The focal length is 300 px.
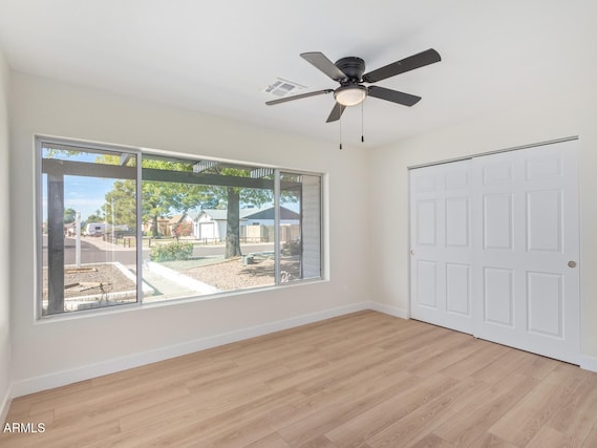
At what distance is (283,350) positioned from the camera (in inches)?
135

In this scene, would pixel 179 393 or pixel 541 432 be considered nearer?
pixel 541 432

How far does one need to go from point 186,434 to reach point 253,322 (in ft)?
6.08

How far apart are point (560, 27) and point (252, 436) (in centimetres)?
348

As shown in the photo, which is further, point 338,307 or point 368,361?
point 338,307

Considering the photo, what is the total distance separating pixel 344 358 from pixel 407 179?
9.08 feet

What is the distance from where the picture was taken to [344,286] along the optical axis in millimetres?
4861

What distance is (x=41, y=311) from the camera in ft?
9.17

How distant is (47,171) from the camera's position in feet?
9.33

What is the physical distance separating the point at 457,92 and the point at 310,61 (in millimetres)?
1852

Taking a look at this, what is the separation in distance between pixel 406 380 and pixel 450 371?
51 cm

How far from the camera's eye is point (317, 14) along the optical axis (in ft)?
6.35

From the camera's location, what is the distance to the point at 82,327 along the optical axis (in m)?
2.87

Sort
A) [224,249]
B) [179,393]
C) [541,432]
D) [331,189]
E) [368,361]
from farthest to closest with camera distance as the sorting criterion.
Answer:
[331,189], [224,249], [368,361], [179,393], [541,432]

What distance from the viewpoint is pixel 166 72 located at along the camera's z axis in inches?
105

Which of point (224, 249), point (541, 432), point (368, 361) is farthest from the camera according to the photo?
point (224, 249)

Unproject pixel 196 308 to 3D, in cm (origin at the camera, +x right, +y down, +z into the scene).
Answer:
(-116, 97, 351)

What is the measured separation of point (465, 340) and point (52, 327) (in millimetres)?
4358

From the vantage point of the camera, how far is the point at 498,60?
2.41m

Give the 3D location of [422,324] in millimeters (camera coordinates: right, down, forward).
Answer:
(1771, 1437, 4286)

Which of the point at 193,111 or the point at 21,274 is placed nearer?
the point at 21,274

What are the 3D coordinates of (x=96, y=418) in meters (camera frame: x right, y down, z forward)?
(-1.51, 1.45, 2.31)

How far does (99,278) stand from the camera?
10.1 ft
